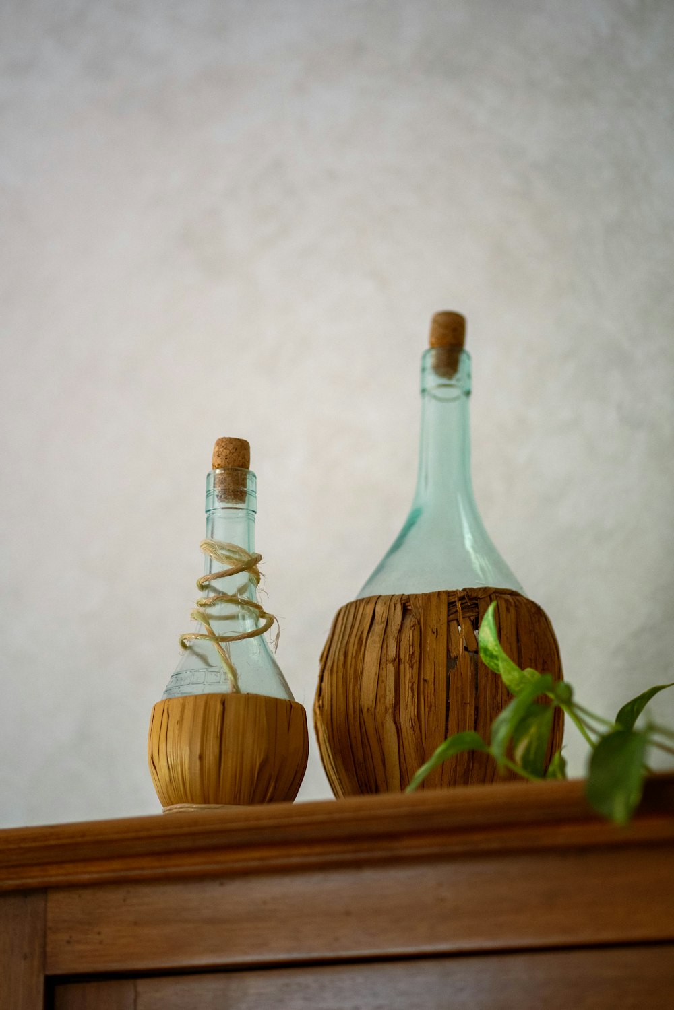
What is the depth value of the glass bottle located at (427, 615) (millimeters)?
884 mm.
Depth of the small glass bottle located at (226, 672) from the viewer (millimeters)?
901 mm.
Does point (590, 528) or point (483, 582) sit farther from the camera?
Point (590, 528).
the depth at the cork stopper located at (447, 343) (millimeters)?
940 mm.
